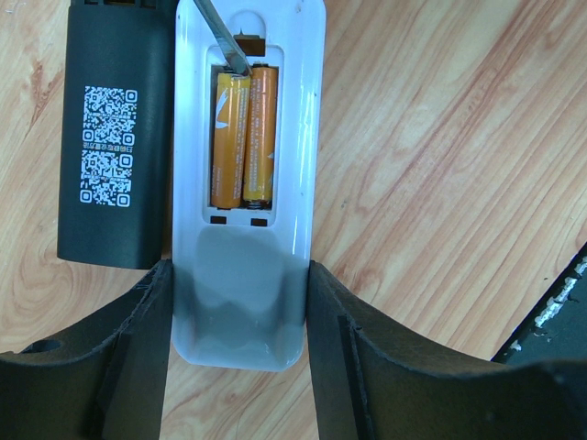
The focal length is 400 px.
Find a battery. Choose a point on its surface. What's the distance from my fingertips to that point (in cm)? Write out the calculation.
Where the fingertips would meet: pixel (241, 270), depth ≈ 14.9 cm
Battery: pixel (231, 107), depth ≈ 12.4 cm
Ahead = object depth − fingertip depth = 12.4 − 14.9 = -2.5 cm
Right of the fingertips ≈ -0.3 cm
Down from the fingertips ≈ -5.4 cm
Distance = √(ahead² + right² + down²) = √((-2.5)² + (-0.3)² + (-5.4)²) = 6.0 cm
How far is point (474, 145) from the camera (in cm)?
14.0
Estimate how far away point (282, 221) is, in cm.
12.9
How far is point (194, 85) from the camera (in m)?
0.124
